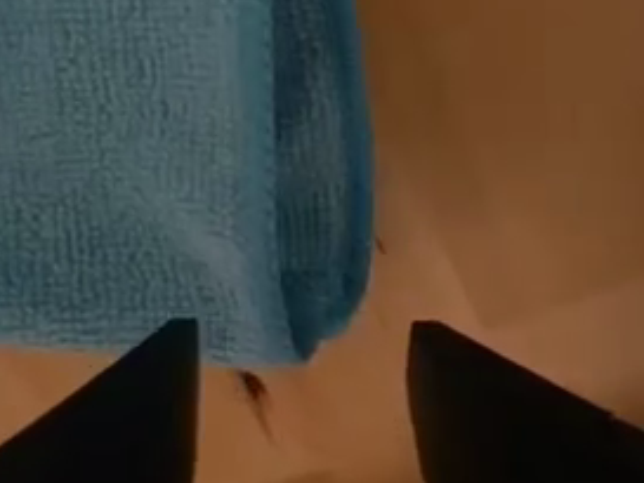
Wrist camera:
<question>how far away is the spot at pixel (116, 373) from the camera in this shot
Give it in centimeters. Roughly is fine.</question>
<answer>8 cm</answer>
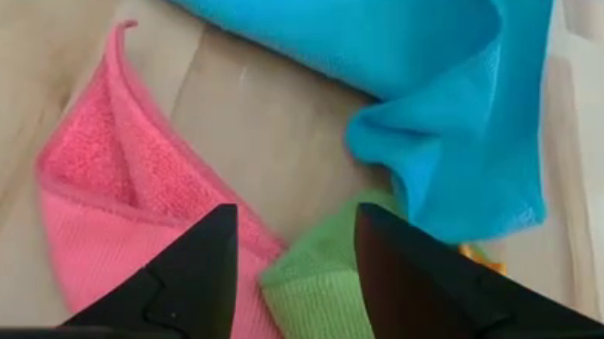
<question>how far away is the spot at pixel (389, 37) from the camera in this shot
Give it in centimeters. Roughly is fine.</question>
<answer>27 cm</answer>
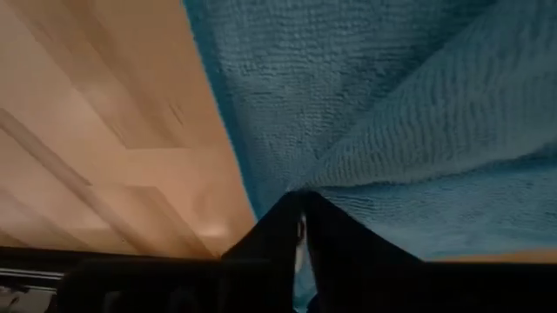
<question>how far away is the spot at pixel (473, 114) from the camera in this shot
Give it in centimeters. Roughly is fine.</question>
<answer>8 cm</answer>
